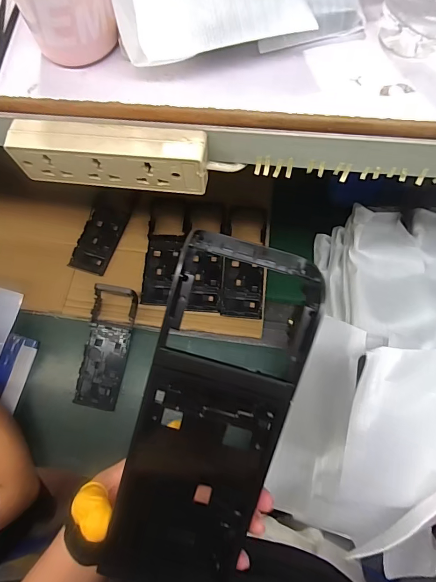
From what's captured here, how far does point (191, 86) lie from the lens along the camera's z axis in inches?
11.50

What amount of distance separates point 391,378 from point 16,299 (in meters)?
0.69

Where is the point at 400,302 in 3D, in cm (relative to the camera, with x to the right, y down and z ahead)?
(25.5, 1.5, 53.8)

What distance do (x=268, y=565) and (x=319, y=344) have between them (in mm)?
268

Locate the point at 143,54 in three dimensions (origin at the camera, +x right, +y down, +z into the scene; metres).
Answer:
(-0.054, -0.170, 0.256)

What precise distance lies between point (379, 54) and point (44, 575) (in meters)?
0.52

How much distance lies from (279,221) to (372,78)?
0.46m

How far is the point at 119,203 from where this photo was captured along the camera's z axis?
0.78m

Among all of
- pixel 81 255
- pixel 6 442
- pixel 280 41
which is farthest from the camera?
pixel 81 255

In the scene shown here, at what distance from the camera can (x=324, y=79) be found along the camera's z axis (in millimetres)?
290

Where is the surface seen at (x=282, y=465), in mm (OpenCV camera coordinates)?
(83, 230, 504)

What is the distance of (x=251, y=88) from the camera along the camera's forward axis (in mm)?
288

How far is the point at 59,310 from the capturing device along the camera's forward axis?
72.5 cm

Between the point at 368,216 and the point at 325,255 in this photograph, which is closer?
the point at 368,216

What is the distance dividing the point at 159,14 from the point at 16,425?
2.257 feet

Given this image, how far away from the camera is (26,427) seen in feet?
2.21

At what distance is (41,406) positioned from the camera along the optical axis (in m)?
0.69

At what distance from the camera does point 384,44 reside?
0.978 feet

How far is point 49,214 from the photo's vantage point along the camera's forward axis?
2.952 feet

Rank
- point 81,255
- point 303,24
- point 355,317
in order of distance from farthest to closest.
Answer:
point 81,255 → point 355,317 → point 303,24

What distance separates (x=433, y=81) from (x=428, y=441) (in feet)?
0.96

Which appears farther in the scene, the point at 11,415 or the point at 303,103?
the point at 11,415
